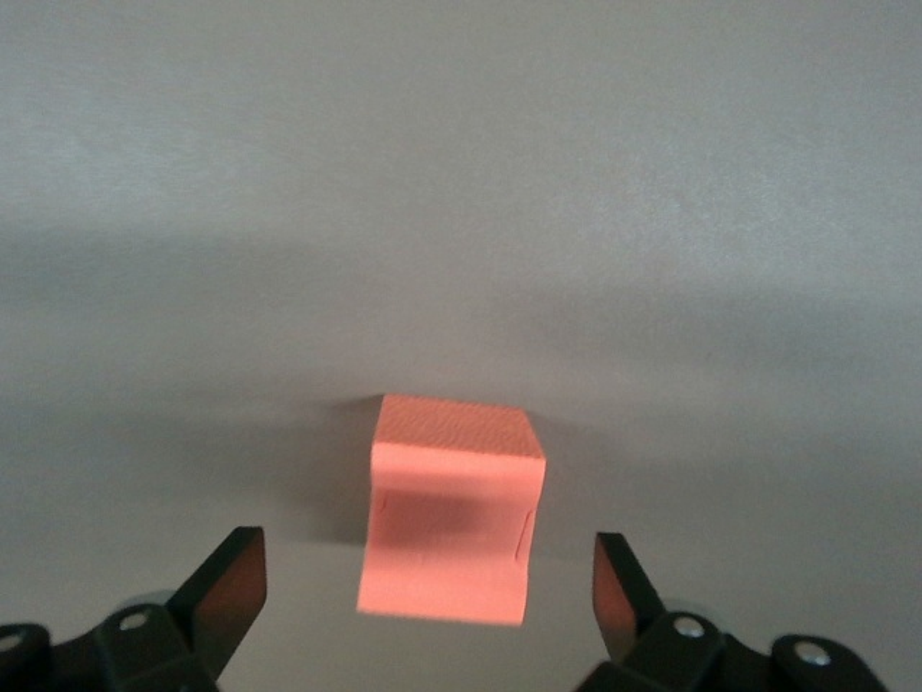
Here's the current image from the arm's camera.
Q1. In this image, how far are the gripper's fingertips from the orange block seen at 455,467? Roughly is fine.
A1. ~3 centimeters.

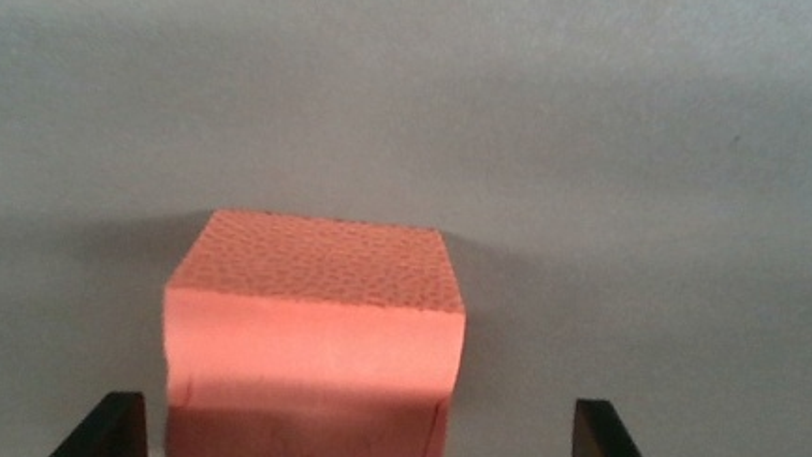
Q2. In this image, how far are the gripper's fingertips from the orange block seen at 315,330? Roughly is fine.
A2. ~5 centimeters.

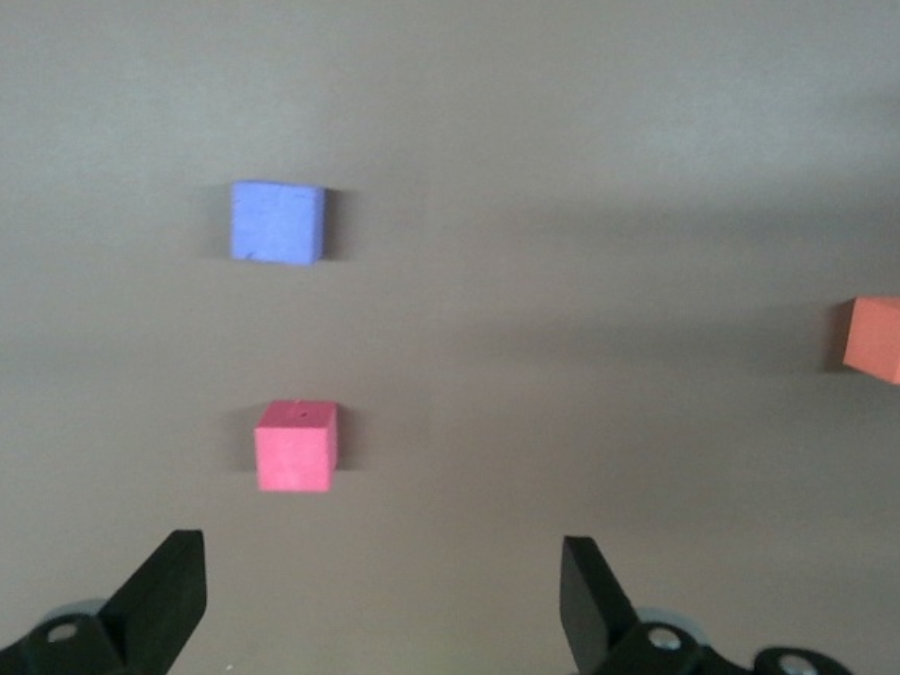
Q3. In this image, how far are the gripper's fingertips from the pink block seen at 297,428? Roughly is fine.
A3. ~35 centimeters.

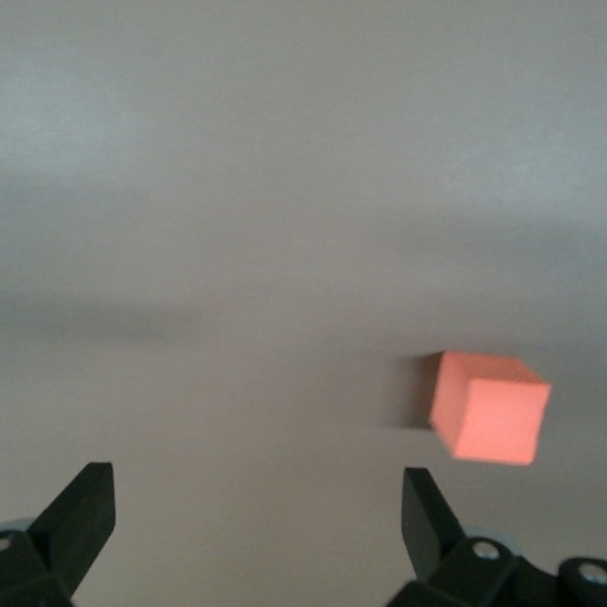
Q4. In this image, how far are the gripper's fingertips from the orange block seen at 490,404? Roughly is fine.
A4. ~24 centimeters.

